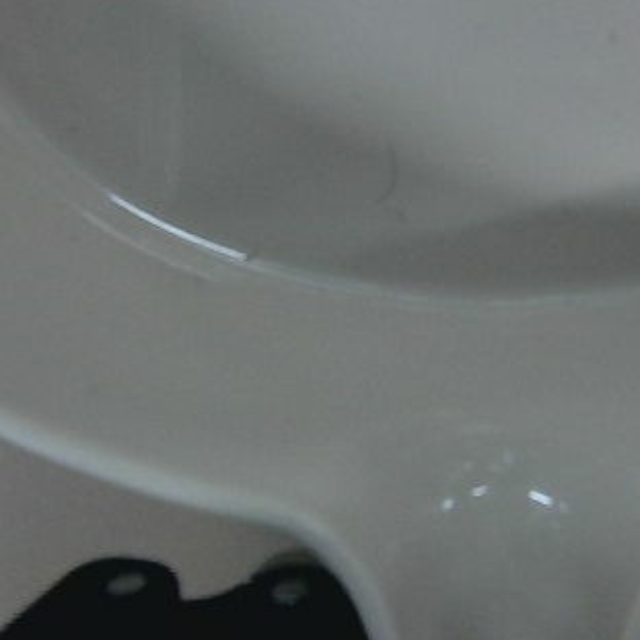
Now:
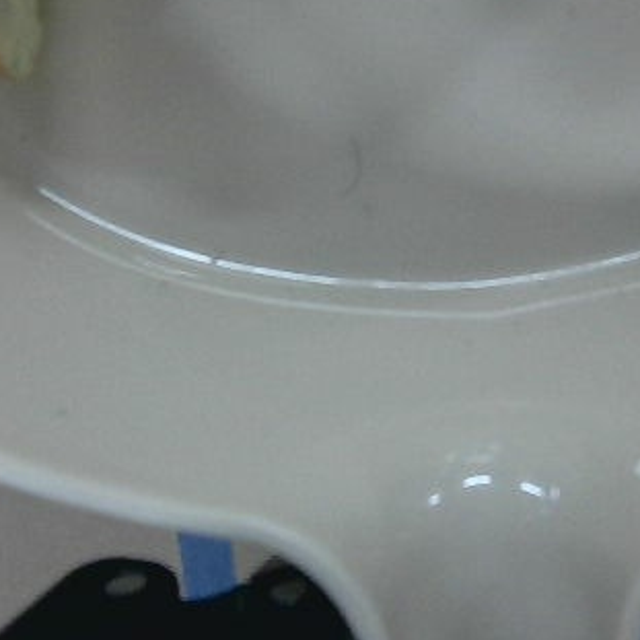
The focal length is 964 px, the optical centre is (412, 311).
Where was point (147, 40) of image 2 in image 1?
out of view
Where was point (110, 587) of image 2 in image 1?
on the gripper
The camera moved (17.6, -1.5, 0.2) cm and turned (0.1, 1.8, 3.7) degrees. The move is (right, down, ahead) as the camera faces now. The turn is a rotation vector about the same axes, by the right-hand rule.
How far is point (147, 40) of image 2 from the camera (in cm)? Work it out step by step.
Same point in image 1: out of view, so can't triangulate
Depth by eye ~ 15.6 cm
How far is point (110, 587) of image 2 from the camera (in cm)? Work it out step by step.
Same point in image 1: it moves with the camera, so can't triangulate
Depth by eye ~ 10.5 cm
